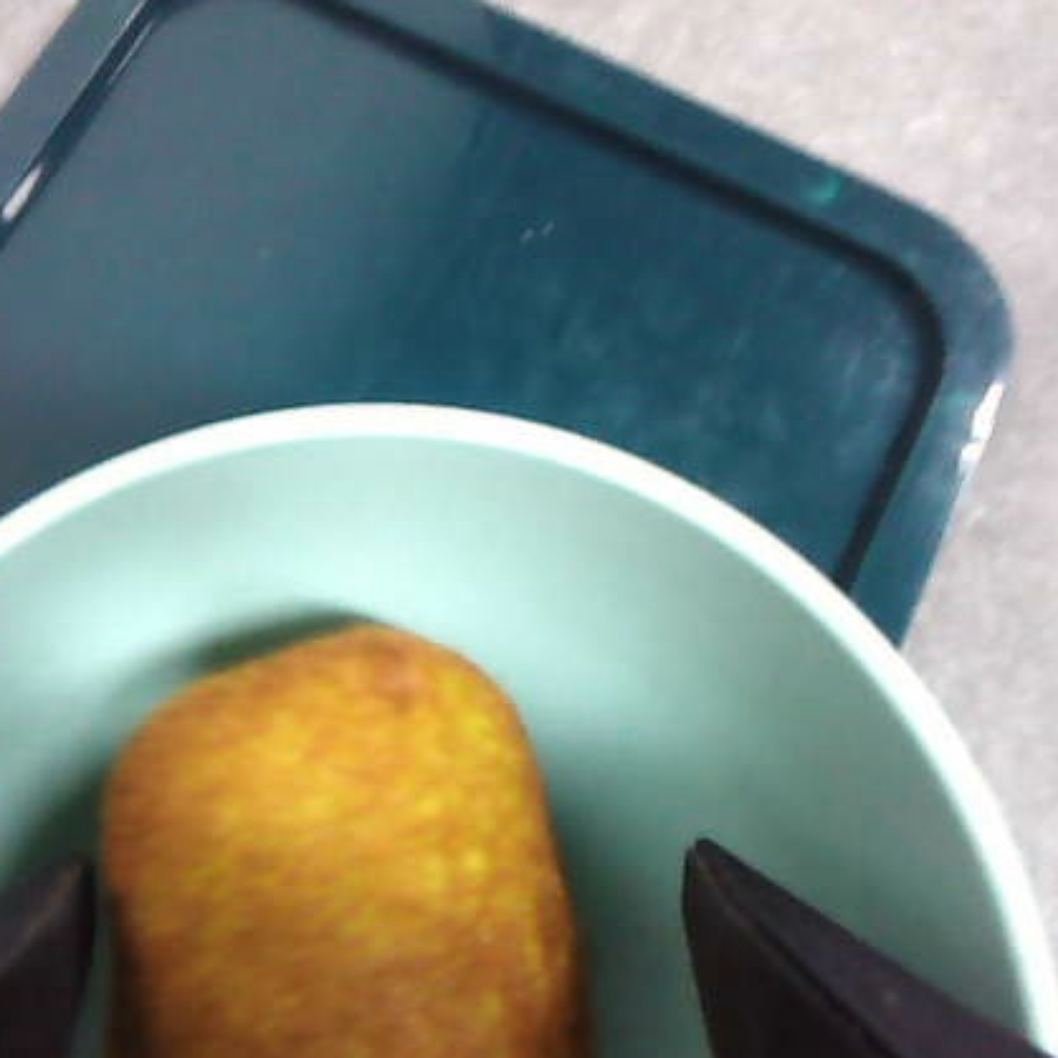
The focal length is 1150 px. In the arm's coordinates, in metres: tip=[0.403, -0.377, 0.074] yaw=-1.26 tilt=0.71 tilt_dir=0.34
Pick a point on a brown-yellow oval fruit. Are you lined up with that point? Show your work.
Brown-yellow oval fruit: pixel (353, 935)
Spot straight below the gripper: (403, 879)
Error right in the image ≈ -0.005 m
Error up in the image ≈ -0.006 m
Image right, in the arm's axes = (cos(yaw), sin(yaw)) = (cos(-1.26), sin(-1.26)) = (0.306, -0.952)
Image up, in the arm's axes = (-sin(yaw), cos(yaw)) = (0.952, 0.306)
Move = error right * image right + error up * image up = -0.005 * (0.306, -0.952) + (-0.006) * (0.952, 0.306) = (-0.007, 0.003) m
New position = tip + move = (0.403, -0.377) + (-0.007, 0.003) = (0.396, -0.374) m
Length of the move = sqrt((-0.007)^2 + 0.003^2) = 0.008 m
Lined up (within 0.02 m)? 0.008 < 0.02, so yes
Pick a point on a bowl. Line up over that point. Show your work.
Bowl: pixel (578, 502)
Spot straight below the gripper: (403, 879)
Error right in the image ≈ 0.020 m
Error up in the image ≈ 0.039 m
Image right, in the arm's axes = (cos(yaw), sin(yaw)) = (cos(-1.26), sin(-1.26)) = (0.306, -0.952)
Image up, in the arm's axes = (-sin(yaw), cos(yaw)) = (0.952, 0.306)
Move = error right * image right + error up * image up = 0.020 * (0.306, -0.952) + 0.039 * (0.952, 0.306) = (0.043, -0.007) m
New position = tip + move = (0.403, -0.377) + (0.043, -0.007) = (0.446, -0.384) m
Length of the move = sqrt(0.043^2 + (-0.007)^2) = 0.044 m
Lined up before the move (within 0.02 m)? 0.044 >= 0.02, so no
